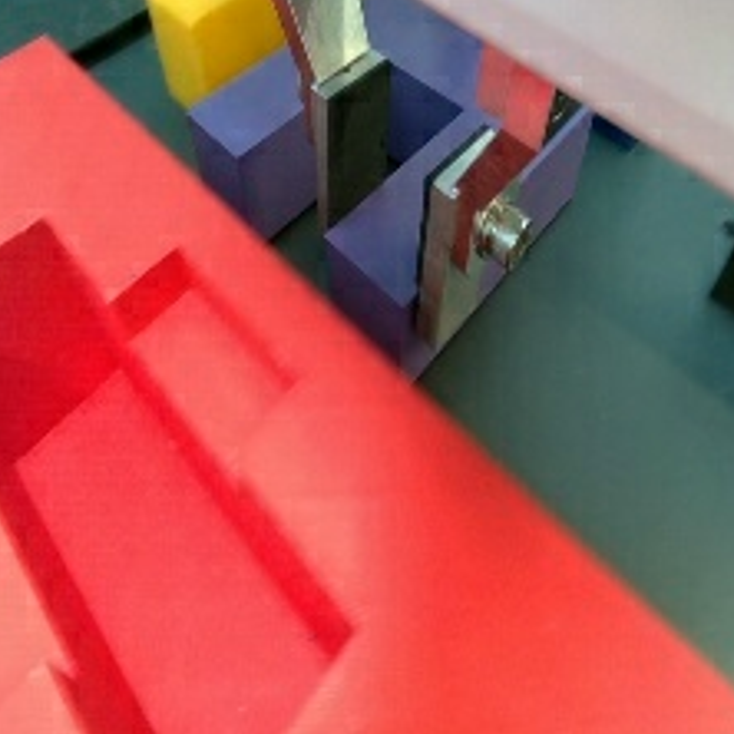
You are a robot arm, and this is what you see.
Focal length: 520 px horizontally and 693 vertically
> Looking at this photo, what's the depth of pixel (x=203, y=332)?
11.4 cm
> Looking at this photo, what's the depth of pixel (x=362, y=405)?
9.3 cm
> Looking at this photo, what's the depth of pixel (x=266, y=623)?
12.2 cm
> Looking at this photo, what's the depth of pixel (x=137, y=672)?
11.7 cm
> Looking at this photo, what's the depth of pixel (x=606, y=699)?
7.0 cm
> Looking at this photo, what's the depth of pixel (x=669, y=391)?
15.6 cm
